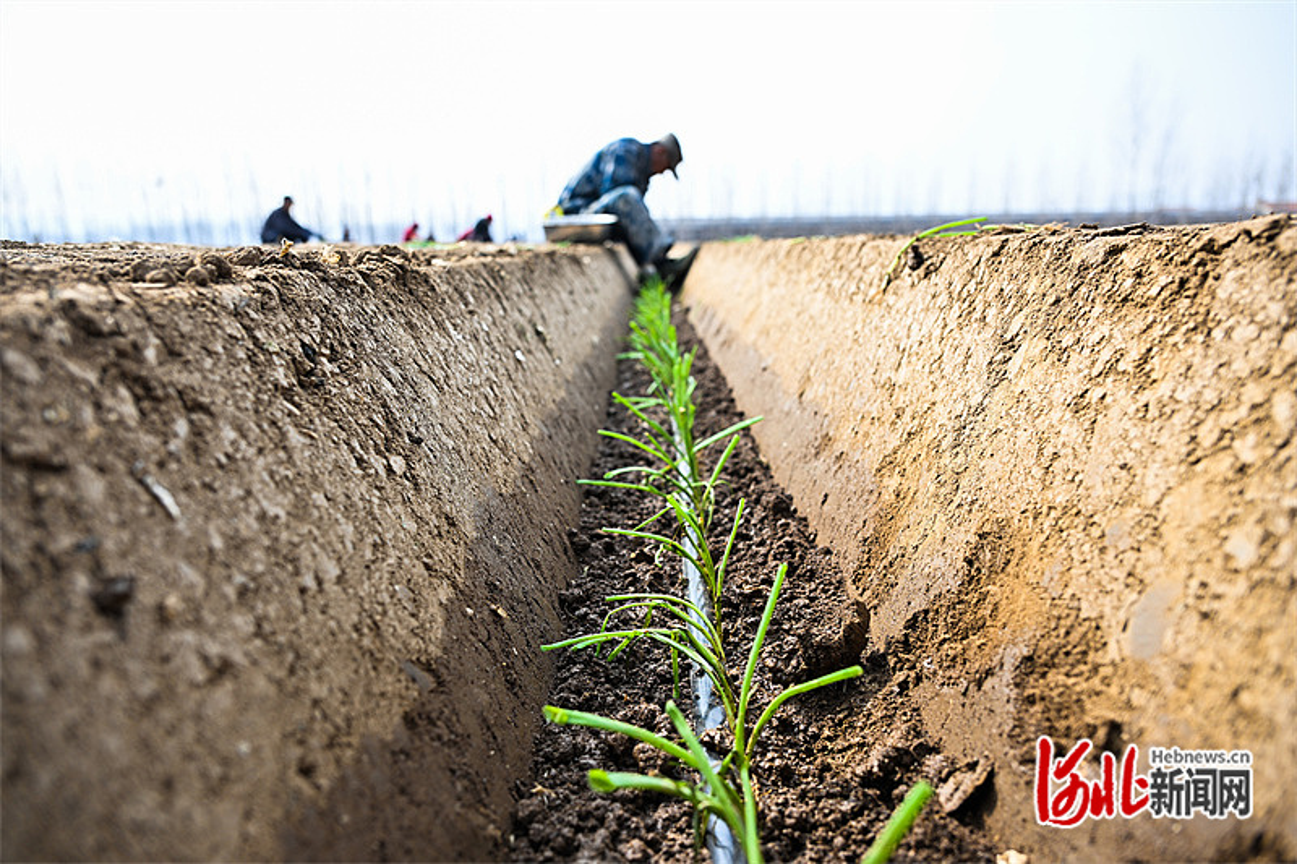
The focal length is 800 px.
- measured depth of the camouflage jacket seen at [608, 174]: 485 cm
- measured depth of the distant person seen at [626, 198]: 460 cm
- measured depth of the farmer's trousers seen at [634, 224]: 468 cm
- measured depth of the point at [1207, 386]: 94 cm
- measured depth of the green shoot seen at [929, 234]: 142 cm
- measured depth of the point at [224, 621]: 86 cm
